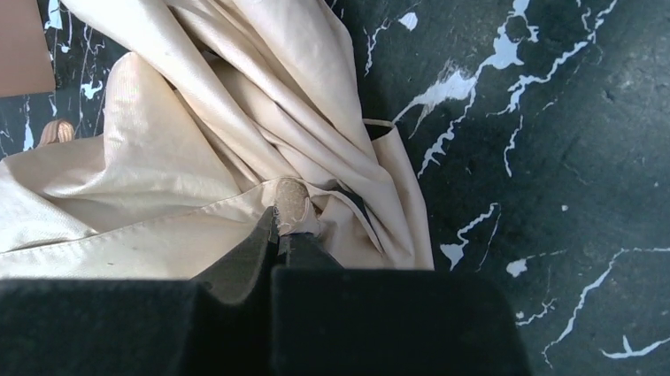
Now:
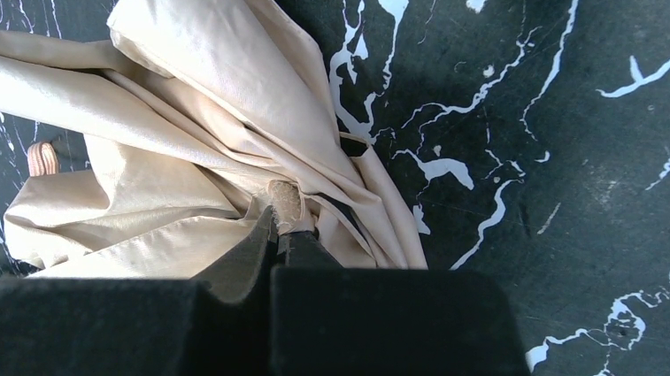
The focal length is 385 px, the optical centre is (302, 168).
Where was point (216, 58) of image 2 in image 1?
hidden
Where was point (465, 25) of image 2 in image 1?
[504, 281]
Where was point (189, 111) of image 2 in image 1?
hidden
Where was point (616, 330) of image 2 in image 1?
out of view
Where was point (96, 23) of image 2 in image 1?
hidden
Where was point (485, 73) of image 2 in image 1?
[517, 315]
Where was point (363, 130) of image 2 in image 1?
hidden
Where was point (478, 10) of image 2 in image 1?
[515, 275]
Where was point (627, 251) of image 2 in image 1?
out of view
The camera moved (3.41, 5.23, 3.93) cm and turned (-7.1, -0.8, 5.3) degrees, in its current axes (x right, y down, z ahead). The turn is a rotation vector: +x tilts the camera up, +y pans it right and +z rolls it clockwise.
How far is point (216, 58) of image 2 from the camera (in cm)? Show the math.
Match in image 1: hidden, so can't triangulate
Depth by eye ≈ 11.0 cm
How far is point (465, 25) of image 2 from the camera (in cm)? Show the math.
Match in image 1: (504, 281)
Lens distortion: small
Without the rotation = (504, 281) rotated by (7.1, 0.8, -5.3) degrees = (513, 213)
Shift in y = 213 - 25 = 188 px
Pixels from centre = 213 - 168 = 45 px
Depth = (focal length · move down - pixels from centre · move ahead) / shift = (385 · 5.23 - 45 · 3.93) / 188 = (2013.55 - 176.85) / 188 = 1836.7 / 188 = 9.8 cm
